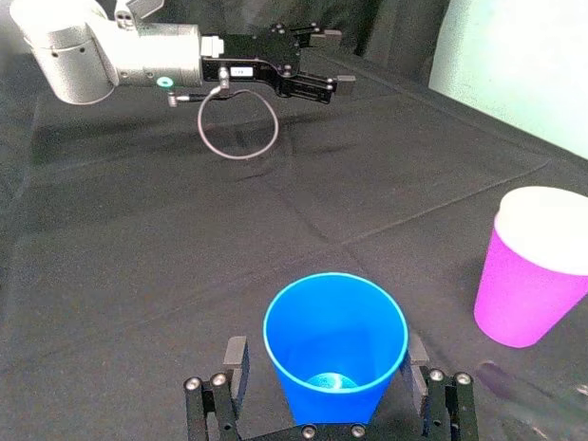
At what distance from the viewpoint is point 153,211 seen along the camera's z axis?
1.223ft

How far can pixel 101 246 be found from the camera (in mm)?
335

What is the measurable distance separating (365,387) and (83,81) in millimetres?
356

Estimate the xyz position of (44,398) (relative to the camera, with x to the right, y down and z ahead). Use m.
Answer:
(-0.152, 0.109, 0.226)

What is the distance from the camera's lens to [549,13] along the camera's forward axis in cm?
66.9

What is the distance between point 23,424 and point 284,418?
151 mm

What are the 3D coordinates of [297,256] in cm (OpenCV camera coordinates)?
(0.3, 3.1, 31.9)

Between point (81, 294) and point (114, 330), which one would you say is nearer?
point (114, 330)

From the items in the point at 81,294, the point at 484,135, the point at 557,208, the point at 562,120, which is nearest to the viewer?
the point at 557,208

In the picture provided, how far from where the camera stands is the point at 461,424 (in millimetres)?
134

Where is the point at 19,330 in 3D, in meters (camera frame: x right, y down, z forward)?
(-0.196, 0.079, 0.266)

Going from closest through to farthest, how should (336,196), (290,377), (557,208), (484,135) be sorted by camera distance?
(290,377), (557,208), (336,196), (484,135)

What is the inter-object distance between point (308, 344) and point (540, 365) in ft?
0.505

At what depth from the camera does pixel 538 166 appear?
1.386 ft

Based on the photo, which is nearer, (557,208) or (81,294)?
(557,208)

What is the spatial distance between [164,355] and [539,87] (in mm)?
811

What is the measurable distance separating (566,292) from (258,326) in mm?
188

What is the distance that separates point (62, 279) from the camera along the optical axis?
30.4 centimetres

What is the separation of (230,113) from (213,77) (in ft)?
0.613

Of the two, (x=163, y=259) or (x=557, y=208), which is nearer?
(x=557, y=208)

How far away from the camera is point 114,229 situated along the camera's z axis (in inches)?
13.93

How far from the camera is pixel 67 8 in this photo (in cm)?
32.5

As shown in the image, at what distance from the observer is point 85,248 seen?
333mm
